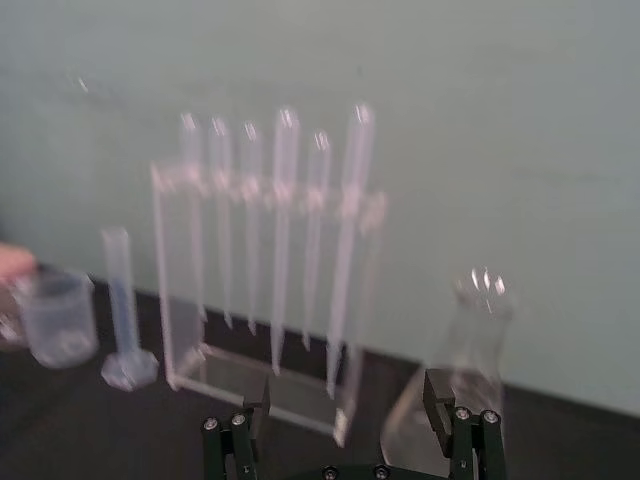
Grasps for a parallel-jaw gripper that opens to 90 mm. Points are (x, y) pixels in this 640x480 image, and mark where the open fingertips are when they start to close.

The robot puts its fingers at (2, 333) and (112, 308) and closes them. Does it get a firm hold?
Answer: Yes

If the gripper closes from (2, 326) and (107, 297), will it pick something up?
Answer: Yes

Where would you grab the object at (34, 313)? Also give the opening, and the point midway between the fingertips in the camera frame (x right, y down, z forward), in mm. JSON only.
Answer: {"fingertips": [[7, 328], [107, 304]], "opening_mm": 76, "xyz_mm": [-235, 62, 349]}

